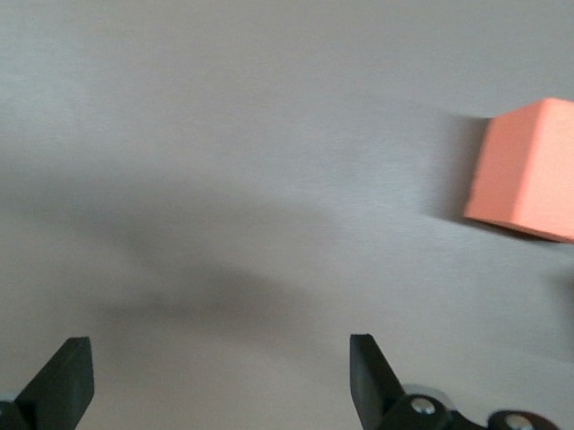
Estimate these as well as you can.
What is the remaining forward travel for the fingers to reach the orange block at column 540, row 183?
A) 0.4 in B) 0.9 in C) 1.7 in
C

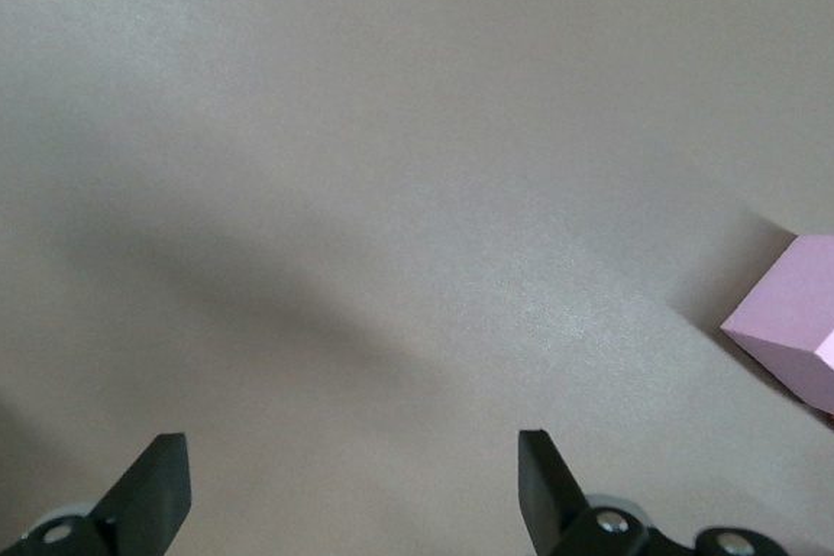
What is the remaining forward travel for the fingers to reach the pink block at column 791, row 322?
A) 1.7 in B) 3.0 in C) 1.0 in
B

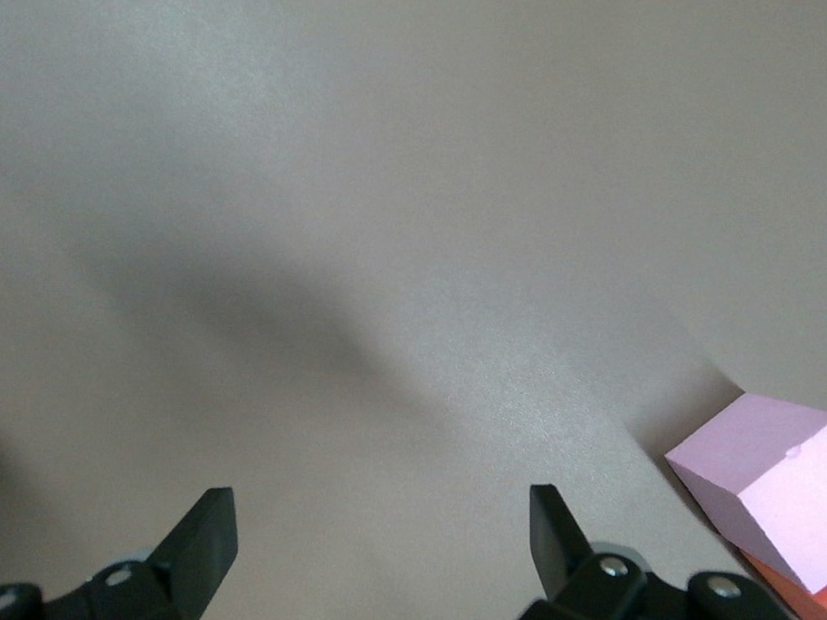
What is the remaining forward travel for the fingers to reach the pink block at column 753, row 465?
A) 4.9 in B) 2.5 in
B

